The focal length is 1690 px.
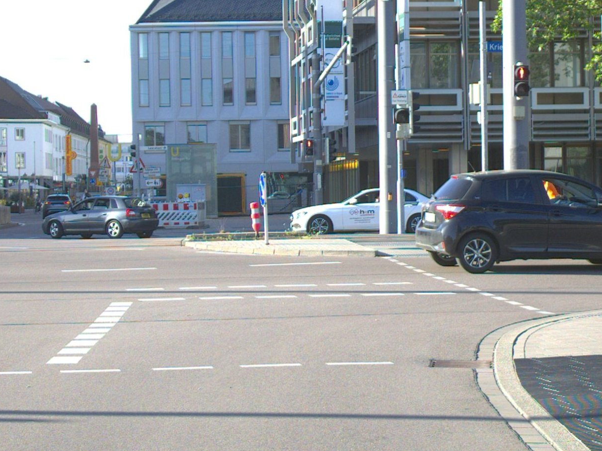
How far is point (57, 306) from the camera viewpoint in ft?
64.5

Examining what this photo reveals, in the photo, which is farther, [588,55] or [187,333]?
[588,55]

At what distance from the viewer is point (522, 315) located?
18210mm

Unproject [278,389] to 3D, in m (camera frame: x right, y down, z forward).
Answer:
(-0.16, 1.16, 11.97)

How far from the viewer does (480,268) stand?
25.5 meters

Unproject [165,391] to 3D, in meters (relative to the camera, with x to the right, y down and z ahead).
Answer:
(-0.97, 1.18, 12.08)

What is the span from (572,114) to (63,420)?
56.9m

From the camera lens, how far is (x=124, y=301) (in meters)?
20.4

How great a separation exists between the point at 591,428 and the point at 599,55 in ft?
192

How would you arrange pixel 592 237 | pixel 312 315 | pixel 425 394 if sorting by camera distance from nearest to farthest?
pixel 425 394
pixel 312 315
pixel 592 237

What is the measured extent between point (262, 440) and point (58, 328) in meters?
7.69

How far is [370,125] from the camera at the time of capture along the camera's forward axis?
66930 millimetres

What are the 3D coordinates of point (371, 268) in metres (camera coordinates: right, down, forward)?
(1.07, 0.66, 25.78)

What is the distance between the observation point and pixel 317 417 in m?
10.6

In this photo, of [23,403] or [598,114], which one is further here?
[598,114]

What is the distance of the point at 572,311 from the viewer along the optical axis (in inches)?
748

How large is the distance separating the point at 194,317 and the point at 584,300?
4967mm

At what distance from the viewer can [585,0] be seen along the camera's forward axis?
58.9 meters

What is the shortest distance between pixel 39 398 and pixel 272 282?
1223 centimetres

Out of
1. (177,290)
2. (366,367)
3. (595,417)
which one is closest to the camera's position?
(595,417)

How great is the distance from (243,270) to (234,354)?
1132 centimetres

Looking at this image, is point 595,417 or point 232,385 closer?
point 595,417

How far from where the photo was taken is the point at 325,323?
17342 millimetres
